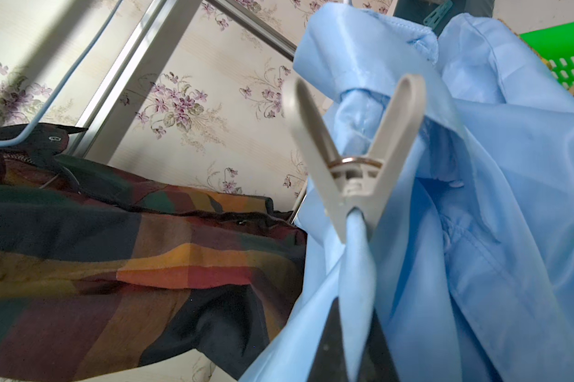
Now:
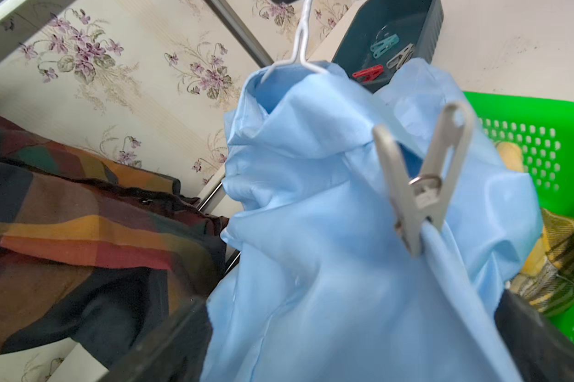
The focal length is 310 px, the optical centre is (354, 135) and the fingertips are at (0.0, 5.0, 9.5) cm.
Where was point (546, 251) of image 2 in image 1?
out of view
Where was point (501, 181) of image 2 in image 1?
out of view
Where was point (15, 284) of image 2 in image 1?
[131, 310]
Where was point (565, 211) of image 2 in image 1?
out of view
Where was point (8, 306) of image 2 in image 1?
[131, 328]
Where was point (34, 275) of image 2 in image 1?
[144, 301]
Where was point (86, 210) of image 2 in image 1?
[182, 240]
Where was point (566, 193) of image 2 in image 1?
out of view
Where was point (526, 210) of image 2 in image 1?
out of view
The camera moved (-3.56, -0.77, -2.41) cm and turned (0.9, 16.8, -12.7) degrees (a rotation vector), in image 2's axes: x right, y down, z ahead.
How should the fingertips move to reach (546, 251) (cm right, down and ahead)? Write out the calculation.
Same point in image 1: out of view, so can't triangulate
Estimated depth: about 24.2 cm
Right of the camera: about 15.0 cm
Down from the camera: about 8.5 cm
From the fingertips = (right, down, depth) - fingertips = (15.0, 8.5, 24.2) - (0.0, 5.0, 9.5) = (15.0, 3.5, 14.7) cm
Between the fingers? no
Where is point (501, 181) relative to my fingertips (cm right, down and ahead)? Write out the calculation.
Same point in image 1: out of view, so can't triangulate
Estimated depth: about 20.9 cm
Right of the camera: about 9.9 cm
Down from the camera: about 2.9 cm
From the fingertips = (right, down, depth) - fingertips = (9.9, 2.9, 20.9) - (0.0, 5.0, 9.5) = (9.9, -2.1, 11.4) cm
Between the fingers? no
